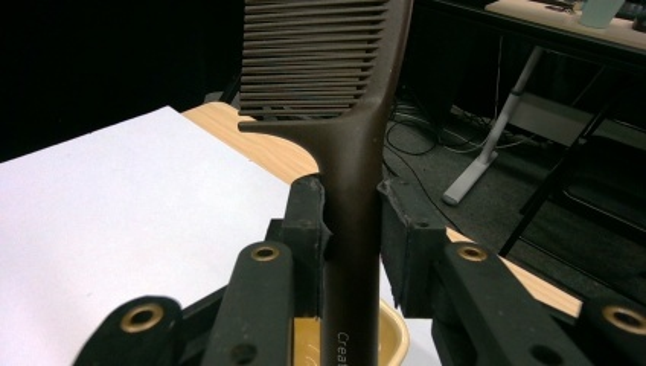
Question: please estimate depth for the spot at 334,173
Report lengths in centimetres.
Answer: roughly 8.4 centimetres

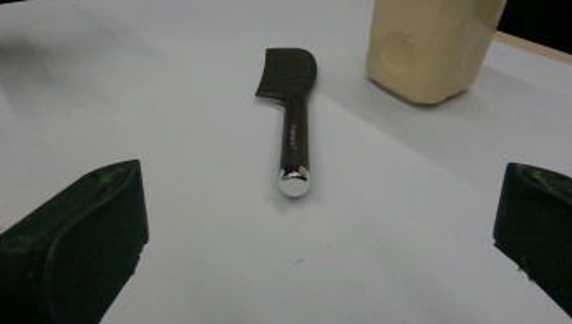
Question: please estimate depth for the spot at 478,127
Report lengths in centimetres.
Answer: roughly 28.6 centimetres

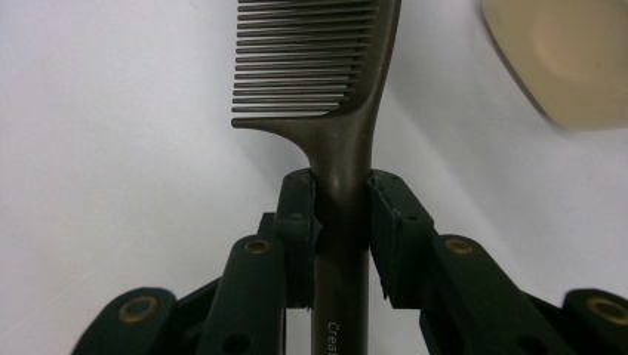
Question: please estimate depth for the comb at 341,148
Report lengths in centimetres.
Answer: roughly 7.7 centimetres

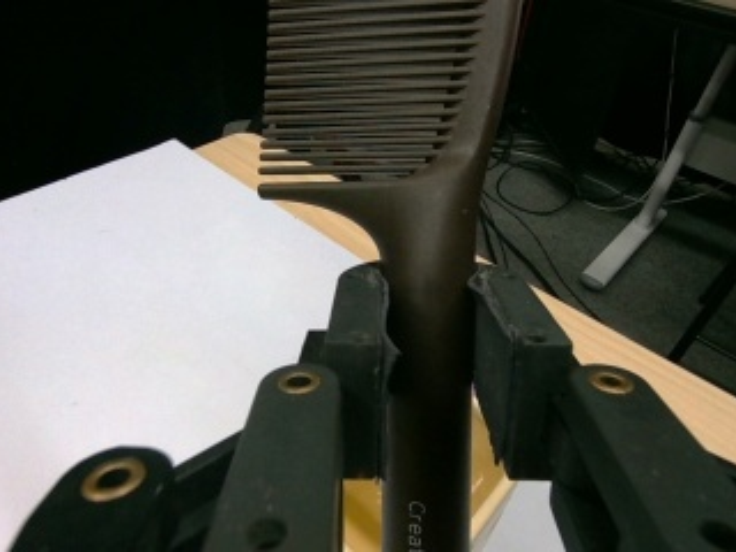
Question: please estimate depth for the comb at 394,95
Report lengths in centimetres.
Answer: roughly 7.7 centimetres

